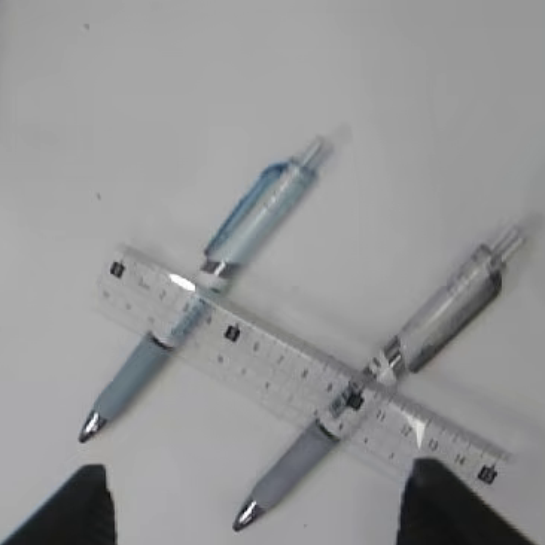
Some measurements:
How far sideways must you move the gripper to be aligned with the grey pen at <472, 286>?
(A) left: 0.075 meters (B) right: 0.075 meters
B
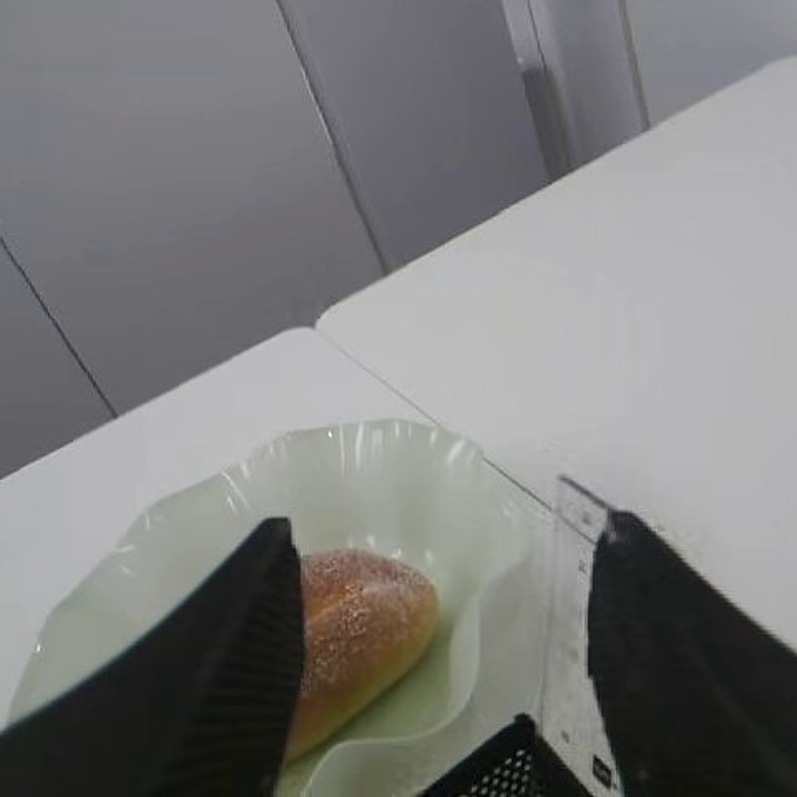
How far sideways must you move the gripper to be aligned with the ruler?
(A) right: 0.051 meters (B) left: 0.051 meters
A
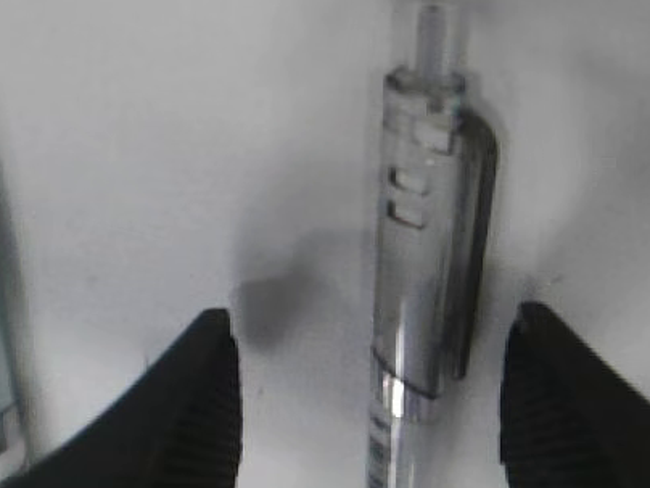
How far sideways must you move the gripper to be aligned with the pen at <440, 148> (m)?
right: 0.010 meters
